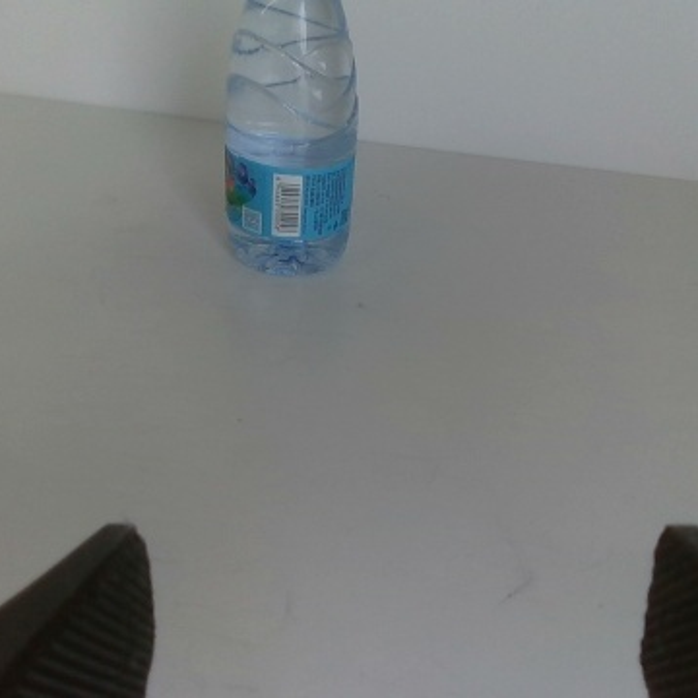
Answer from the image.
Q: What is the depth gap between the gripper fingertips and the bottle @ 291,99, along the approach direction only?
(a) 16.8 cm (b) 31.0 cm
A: b
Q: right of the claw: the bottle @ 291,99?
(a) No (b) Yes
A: a
